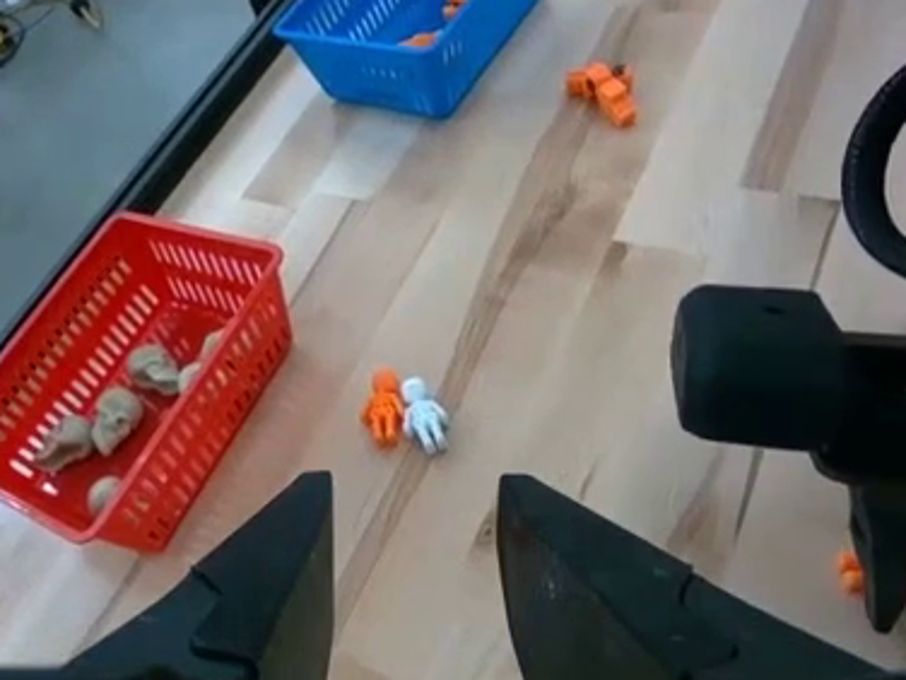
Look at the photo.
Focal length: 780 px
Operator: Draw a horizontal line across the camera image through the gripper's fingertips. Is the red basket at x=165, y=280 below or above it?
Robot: above
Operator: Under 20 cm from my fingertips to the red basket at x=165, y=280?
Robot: no
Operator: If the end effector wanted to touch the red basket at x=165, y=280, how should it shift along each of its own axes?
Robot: left: 10.9 cm; down: 4.3 cm; forward: 31.6 cm
